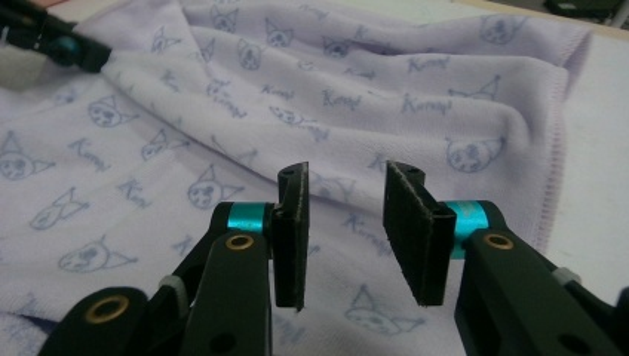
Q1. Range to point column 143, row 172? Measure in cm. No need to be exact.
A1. around 18cm

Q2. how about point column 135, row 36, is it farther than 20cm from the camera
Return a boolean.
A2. true

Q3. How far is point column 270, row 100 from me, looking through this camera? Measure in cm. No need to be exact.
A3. around 21cm

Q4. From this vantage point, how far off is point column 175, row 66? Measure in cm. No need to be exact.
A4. around 23cm

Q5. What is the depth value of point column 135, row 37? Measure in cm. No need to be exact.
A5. around 25cm

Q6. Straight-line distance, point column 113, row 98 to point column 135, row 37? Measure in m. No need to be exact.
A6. around 0.06m

